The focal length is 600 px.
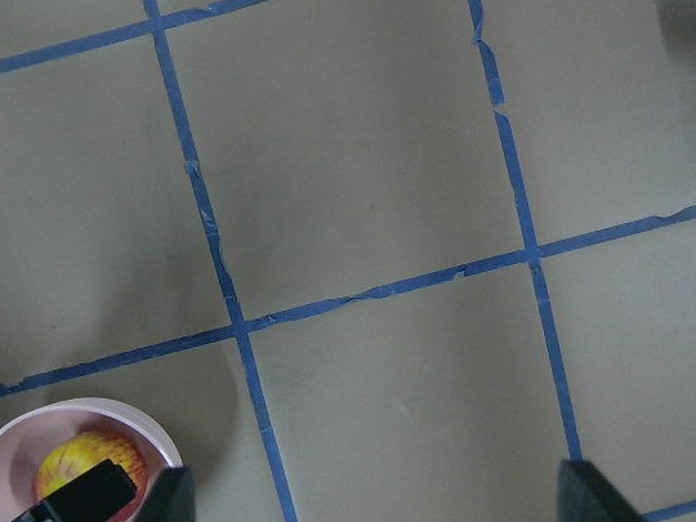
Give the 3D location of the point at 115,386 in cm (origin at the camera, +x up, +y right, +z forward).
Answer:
(-9.8, -18.3, 46.4)

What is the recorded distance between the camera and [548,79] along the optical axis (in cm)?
45.6

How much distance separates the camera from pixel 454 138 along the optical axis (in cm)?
45.7

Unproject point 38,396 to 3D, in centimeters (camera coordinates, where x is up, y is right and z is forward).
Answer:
(-10.7, -24.4, 46.3)

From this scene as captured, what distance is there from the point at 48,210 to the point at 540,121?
382 millimetres

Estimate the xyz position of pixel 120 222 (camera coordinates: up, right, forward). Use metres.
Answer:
(0.030, -0.174, 0.451)

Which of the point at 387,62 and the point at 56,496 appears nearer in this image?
the point at 56,496

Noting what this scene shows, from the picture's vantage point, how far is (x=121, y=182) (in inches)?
17.65

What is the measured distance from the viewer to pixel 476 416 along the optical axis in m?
0.478

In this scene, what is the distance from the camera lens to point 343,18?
44.5cm

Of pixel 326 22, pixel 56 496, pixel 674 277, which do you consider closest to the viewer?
pixel 56 496

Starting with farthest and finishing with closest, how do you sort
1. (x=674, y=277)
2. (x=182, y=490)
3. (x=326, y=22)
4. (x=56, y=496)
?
(x=674, y=277) → (x=326, y=22) → (x=56, y=496) → (x=182, y=490)

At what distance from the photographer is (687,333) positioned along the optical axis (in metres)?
0.481

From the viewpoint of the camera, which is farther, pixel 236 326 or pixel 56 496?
pixel 236 326

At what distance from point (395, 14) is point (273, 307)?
0.240 metres

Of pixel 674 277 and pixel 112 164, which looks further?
pixel 674 277

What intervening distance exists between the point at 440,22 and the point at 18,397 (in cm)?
43.6

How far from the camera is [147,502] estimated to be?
126 mm

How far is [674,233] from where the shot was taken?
473 mm

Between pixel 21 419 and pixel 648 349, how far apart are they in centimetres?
47.4

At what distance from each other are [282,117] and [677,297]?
0.340 m

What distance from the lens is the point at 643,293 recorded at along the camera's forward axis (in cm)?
47.6

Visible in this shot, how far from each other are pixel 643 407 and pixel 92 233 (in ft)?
1.498
